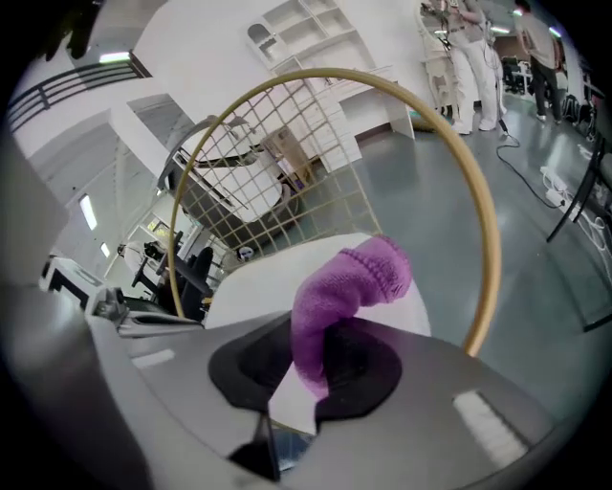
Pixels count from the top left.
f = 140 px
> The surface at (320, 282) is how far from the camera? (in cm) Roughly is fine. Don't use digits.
Nine centimetres
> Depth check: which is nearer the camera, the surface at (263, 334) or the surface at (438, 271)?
The surface at (263, 334)
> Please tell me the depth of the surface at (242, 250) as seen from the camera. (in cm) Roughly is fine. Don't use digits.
One hundred twenty-four centimetres
